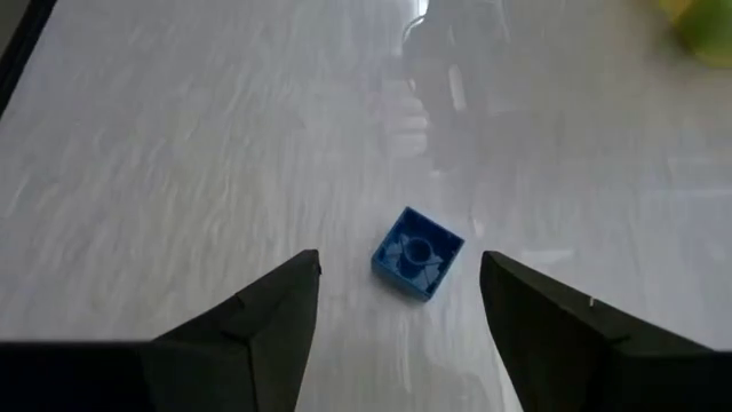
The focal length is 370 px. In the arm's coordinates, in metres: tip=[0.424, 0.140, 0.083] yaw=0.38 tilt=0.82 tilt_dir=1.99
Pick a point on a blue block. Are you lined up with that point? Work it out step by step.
Blue block: pixel (415, 253)
Spot straight below the gripper: (392, 320)
Gap right in the image: about 0.011 m
Gap up in the image: about 0.027 m
Image right, in the arm's axes = (cos(yaw), sin(yaw)) = (cos(0.38), sin(0.38)) = (0.929, 0.371)
Image up, in the arm's axes = (-sin(yaw), cos(yaw)) = (-0.371, 0.929)
Move = gap right * image right + gap up * image up = 0.011 * (0.929, 0.371) + 0.027 * (-0.371, 0.929) = (0.000, 0.029) m
Goal = tip + move = (0.424, 0.140) + (0.000, 0.029) = (0.424, 0.169) m
Length of the move = sqrt(0.000^2 + 0.029^2) = 0.029 m
Lined up (within 0.02 m)? 0.029 >= 0.02, so no
